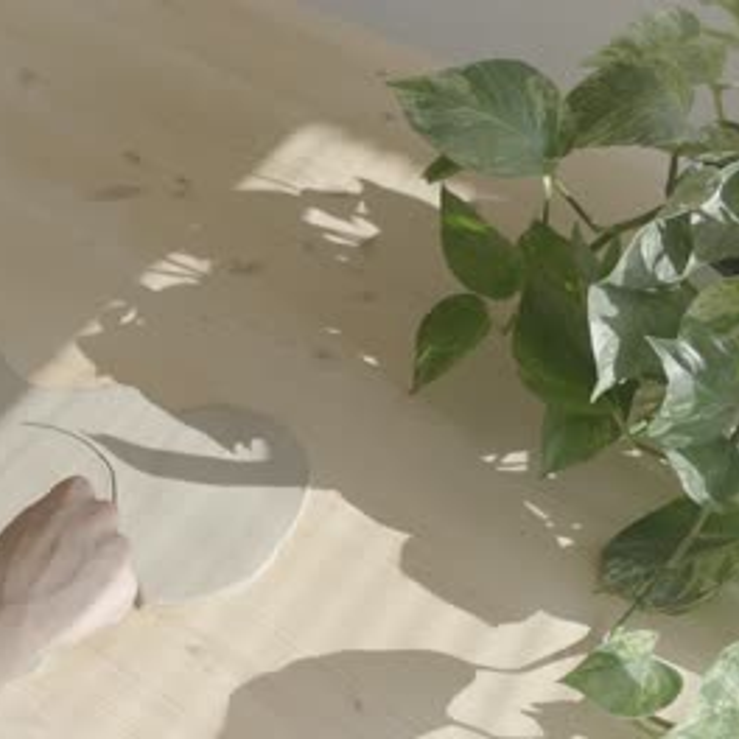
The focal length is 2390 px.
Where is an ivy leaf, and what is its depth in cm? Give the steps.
Position in the image: (552, 323)
Edges: (544, 225), (566, 410)
Size in pixels = √((566 − 544)² + (410 − 225)²) = 186 px
Physical size ≈ 10.5 cm
Depth = focal length × physical size / size in pixels = 2390 × 10.5 / 186 = 134.9 cm
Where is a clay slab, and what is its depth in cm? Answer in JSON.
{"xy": [12, 463], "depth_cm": 136.2}
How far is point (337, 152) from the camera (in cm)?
154.0
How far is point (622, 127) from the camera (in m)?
1.317
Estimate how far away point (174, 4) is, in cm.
163.6
